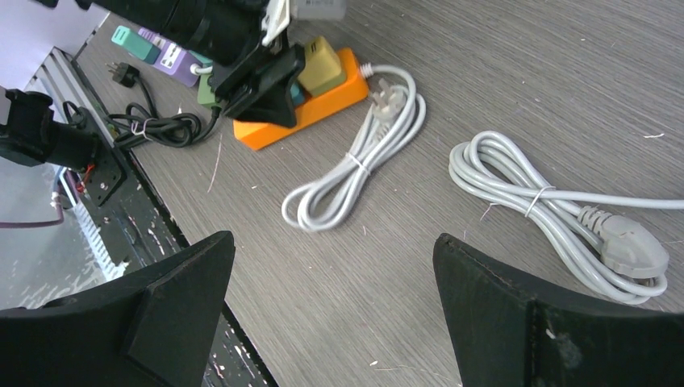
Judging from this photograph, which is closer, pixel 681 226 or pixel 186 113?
pixel 681 226

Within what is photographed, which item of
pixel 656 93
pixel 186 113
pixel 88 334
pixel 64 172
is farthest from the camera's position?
pixel 64 172

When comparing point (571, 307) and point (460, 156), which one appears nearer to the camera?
point (571, 307)

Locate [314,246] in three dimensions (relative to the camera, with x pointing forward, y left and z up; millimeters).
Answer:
(369, 24, -51)

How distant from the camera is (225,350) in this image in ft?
1.270

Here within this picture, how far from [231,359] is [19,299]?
44.0cm

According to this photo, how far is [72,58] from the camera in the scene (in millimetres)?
713

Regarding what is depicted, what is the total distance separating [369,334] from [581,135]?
254 mm

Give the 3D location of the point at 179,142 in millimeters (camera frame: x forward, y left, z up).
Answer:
(464, 211, 74)

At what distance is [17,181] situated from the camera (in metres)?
0.643

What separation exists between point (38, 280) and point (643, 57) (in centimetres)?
81.5

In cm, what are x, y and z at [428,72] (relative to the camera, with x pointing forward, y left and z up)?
(35.6, -9.3, 12.9)

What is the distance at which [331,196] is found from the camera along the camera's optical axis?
37.6cm

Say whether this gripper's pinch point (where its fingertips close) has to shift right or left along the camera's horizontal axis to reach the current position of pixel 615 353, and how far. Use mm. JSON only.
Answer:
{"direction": "right", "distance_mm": 45}

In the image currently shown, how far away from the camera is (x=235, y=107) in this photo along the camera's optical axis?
1.033ft

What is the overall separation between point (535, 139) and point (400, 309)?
193 mm

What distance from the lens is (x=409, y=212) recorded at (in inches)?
13.20

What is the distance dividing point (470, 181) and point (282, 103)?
7.41 inches

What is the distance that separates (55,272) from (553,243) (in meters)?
0.670

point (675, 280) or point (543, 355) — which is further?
point (675, 280)

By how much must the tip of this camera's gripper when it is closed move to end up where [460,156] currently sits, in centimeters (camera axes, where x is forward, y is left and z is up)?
(15.7, -11.1, 5.5)

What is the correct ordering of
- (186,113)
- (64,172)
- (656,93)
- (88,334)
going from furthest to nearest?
(64,172) > (186,113) > (656,93) > (88,334)

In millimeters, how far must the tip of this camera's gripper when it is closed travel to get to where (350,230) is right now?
208

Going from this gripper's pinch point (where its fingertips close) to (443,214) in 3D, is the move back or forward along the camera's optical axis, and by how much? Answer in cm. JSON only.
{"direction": "forward", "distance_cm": 17.3}

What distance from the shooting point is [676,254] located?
0.249 m

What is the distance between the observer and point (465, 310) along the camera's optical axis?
11.2cm

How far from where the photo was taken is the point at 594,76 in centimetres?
29.4
